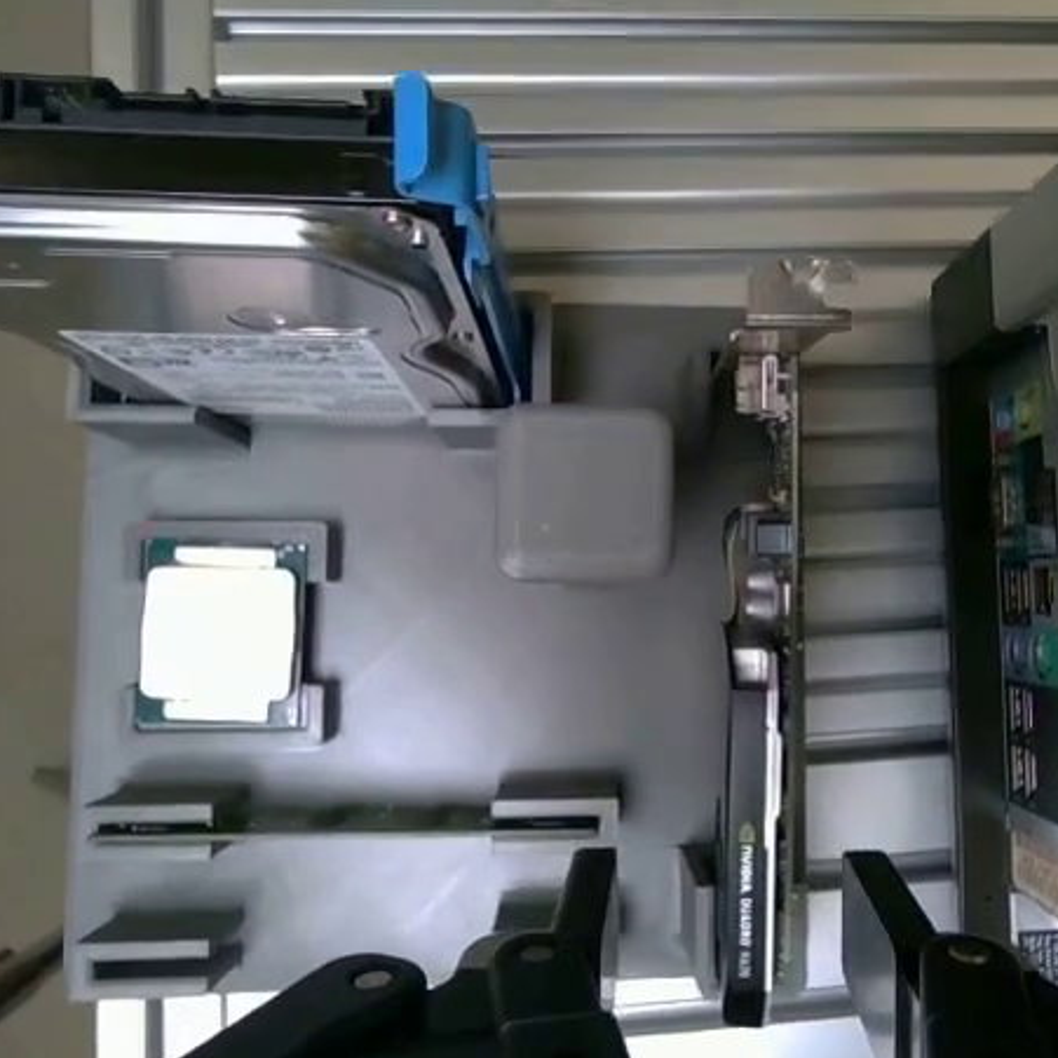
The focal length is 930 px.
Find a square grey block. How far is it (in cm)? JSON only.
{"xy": [582, 472], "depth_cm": 14.7}
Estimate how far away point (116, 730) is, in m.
0.27
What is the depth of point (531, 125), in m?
0.30
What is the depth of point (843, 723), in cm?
29.5
